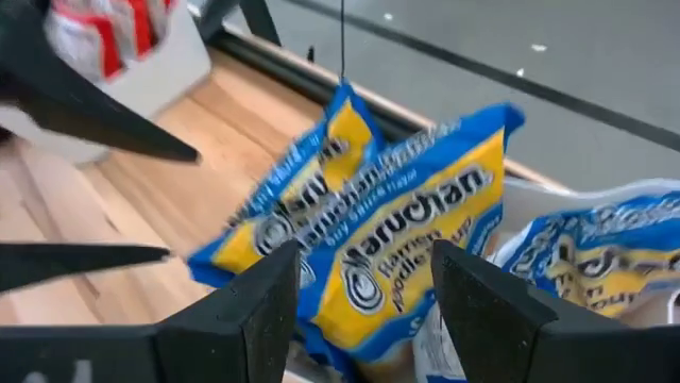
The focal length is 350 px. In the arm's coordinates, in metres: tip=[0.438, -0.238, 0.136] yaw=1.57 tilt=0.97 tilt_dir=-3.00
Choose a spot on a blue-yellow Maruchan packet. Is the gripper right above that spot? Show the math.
Blue-yellow Maruchan packet: pixel (624, 245)
Spot straight below the gripper: (387, 306)
Offset right in the picture: about 0.117 m
Offset up in the picture: about 0.028 m
Picture right, in the arm's axes = (cos(yaw), sin(yaw)) = (cos(1.57), sin(1.57)) = (0.001, 1.000)
Picture up, in the arm's axes = (-sin(yaw), cos(yaw)) = (-1.000, 0.001)
Move = offset right * picture right + offset up * picture up = 0.117 * (0.001, 1.000) + 0.028 * (-1.000, 0.001) = (-0.028, 0.117) m
New position = tip + move = (0.438, -0.238) + (-0.028, 0.117) = (0.410, -0.121) m
Length of the move = sqrt((-0.028)^2 + 0.117^2) = 0.120 m
Lined up (within 0.02 m)? 0.120 >= 0.02, so no
